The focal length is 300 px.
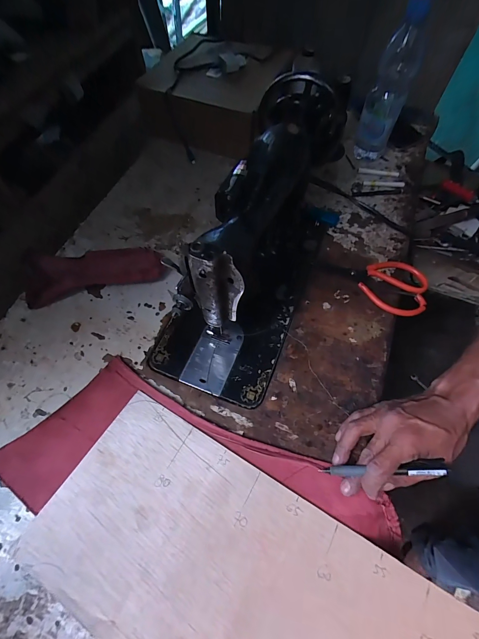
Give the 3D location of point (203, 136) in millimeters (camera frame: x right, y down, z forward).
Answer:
(-72, -376, 610)

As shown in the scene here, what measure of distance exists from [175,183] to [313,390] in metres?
0.476

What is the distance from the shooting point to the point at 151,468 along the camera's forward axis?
1.187 feet

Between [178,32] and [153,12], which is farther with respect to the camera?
[178,32]

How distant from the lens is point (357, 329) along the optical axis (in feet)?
1.489

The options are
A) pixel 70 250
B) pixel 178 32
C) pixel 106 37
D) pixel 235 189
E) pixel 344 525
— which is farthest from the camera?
pixel 178 32

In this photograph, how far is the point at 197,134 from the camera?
0.613 meters

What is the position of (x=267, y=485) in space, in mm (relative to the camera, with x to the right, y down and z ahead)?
(34, 199, 355)

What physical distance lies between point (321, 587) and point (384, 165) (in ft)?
2.384

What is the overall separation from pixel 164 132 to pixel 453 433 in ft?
2.403

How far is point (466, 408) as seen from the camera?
32.7 cm

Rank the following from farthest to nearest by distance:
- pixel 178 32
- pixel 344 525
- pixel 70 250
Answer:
pixel 178 32, pixel 70 250, pixel 344 525

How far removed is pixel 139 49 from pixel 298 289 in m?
0.699

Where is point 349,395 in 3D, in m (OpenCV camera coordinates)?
(0.152, 0.104, 0.406)

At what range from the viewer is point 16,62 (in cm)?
51.9

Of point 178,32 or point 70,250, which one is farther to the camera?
point 178,32

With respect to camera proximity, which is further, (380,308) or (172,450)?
(380,308)

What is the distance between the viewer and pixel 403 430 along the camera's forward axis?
1.056ft

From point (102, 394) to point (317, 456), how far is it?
299 mm

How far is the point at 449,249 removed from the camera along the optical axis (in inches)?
26.16

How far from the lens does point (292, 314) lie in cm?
47.0

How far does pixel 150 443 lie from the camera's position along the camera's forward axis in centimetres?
37.8

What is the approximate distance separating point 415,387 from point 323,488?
972mm
